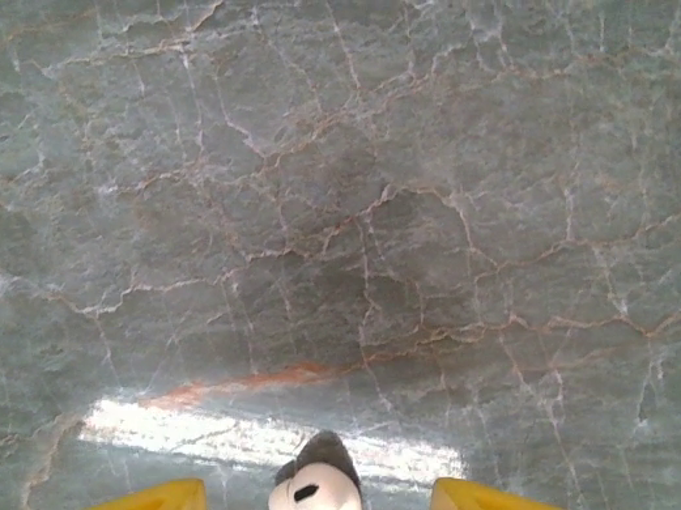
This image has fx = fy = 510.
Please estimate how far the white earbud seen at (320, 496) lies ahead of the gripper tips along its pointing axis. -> The white earbud seen at (320, 496) is 0.024 meters ahead.
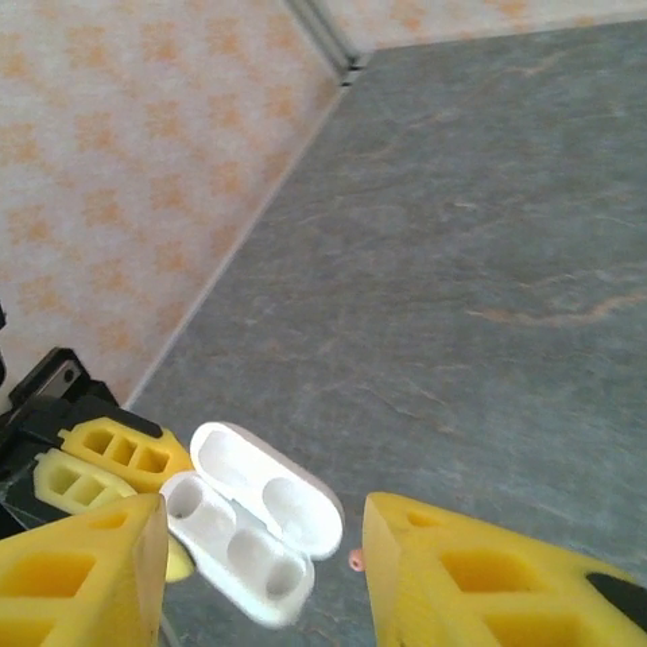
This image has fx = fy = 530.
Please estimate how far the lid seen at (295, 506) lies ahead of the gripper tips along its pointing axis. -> The lid seen at (295, 506) is 0.056 meters ahead.
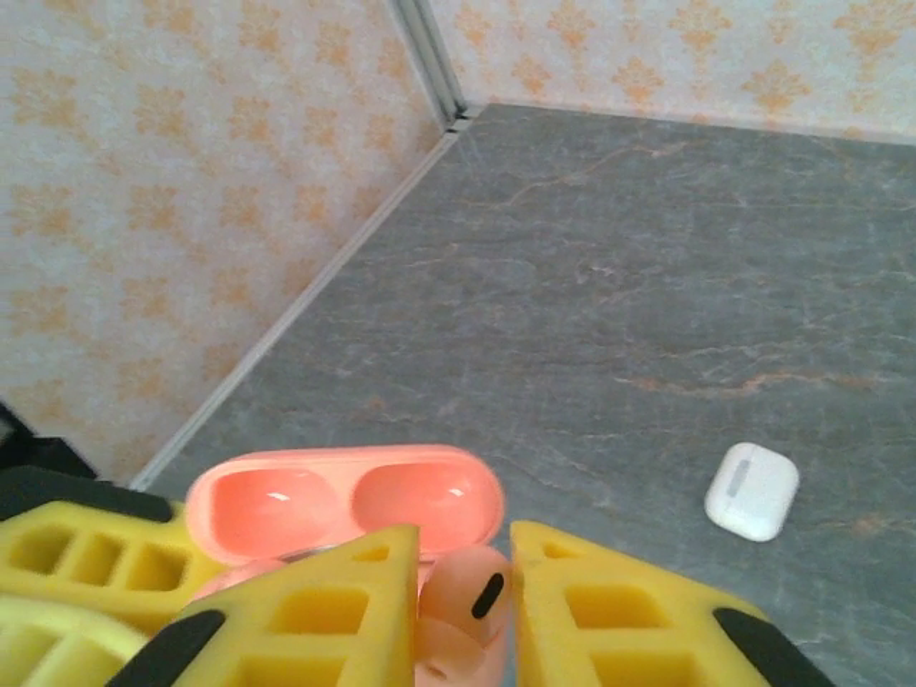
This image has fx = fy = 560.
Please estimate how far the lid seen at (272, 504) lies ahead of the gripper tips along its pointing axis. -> The lid seen at (272, 504) is 0.017 meters ahead.
